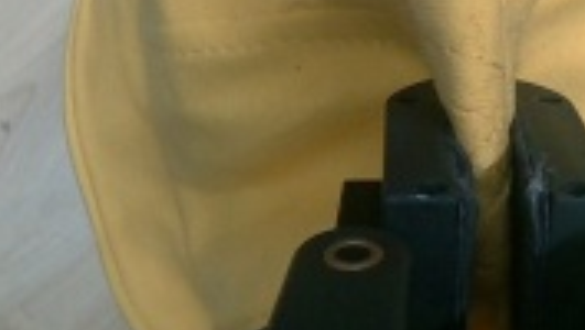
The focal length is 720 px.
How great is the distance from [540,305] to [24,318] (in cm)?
29.4

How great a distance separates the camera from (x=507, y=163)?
9.2 cm

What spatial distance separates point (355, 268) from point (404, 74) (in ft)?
0.188

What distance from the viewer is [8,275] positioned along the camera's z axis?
0.335 meters

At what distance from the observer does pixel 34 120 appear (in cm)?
33.8

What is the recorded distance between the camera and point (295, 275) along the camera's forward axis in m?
0.072

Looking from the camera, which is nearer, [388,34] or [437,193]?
[437,193]

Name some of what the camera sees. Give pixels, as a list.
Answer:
- hat [368, 1]

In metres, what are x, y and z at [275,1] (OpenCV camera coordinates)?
(-0.003, -0.030, 0.130)

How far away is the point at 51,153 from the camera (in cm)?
33.6

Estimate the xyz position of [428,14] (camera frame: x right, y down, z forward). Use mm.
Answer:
(18, -20, 92)

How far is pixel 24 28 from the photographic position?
34.2 centimetres

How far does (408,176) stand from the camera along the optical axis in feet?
0.272

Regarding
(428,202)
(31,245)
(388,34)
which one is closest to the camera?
(428,202)

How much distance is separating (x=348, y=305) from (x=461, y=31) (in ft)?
0.136

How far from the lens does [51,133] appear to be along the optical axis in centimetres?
33.6

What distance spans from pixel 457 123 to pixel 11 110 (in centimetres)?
28.8

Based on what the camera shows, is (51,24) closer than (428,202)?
No
